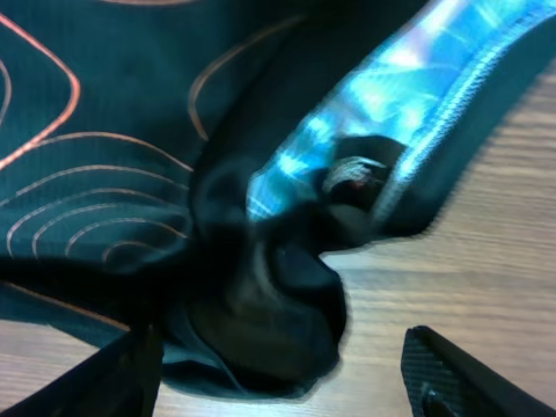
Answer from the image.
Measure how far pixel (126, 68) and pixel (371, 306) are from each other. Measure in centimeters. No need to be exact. 15 centimeters
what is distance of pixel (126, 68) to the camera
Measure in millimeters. 124 millimeters
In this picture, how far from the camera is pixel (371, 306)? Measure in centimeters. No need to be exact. 18 centimeters
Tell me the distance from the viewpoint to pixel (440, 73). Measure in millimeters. 117 millimeters
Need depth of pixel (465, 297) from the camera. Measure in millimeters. 175 millimeters
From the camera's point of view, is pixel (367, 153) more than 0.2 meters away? no
